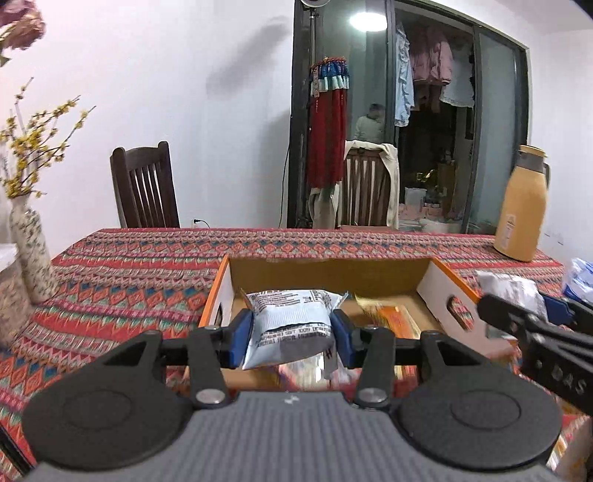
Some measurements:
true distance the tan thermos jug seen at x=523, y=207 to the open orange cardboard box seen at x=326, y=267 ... 581 millimeters
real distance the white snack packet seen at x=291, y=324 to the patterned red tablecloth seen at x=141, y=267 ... 457 millimeters
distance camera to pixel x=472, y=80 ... 2094 millimeters
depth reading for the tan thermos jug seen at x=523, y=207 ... 530 millimeters
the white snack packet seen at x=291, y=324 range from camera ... 130 millimeters
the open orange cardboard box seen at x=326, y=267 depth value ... 396 millimeters
